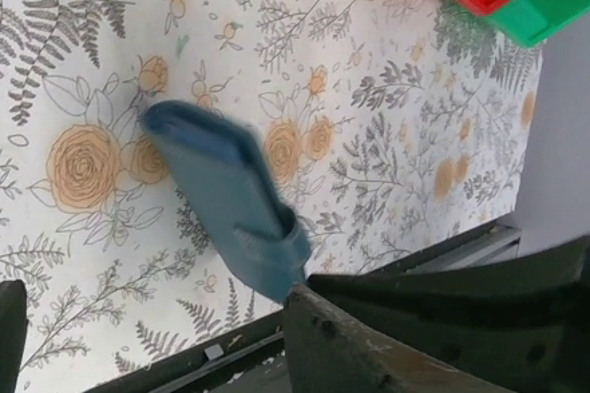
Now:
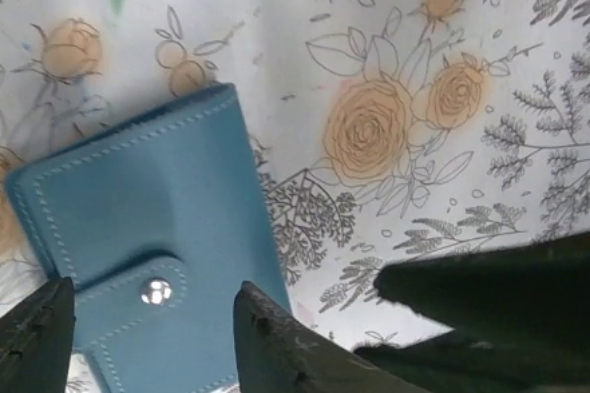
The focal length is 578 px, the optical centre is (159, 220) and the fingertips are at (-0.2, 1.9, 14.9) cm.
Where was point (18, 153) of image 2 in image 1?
[116, 135]
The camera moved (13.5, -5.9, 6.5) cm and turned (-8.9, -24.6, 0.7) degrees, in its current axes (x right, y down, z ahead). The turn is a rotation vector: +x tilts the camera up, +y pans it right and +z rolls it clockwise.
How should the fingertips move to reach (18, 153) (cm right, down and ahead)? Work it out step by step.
Match in image 1: (116, 135)
Lens distortion: small
Without the rotation = (116, 135) rotated by (8.9, 24.6, -0.7) degrees = (375, 29)
Parallax in x = 375 - 18 = 357 px
Pixels from centre = 375 - 159 = 216 px
Depth = (focal length · move right - pixels from centre · move ahead) / parallax = (578 · 13.5 - 216 · 6.5) / 357 = (7803 - 1404) / 357 = 6399 / 357 = 17.9 cm
Right of the camera = (x - centre x) · depth / focal length = (18 - 159) · 17.9 / 578 = -4.4 cm
Down from the camera = (y - centre y) · depth / focal length = (153 - 220) · 17.9 / 578 = -2.1 cm
From the fingertips = (right, down, depth) - fingertips = (-4.4, -2.1, 17.9) - (-0.2, 1.9, 14.9) = (-4.2, -4.0, 3.0) cm
Between the fingers? no
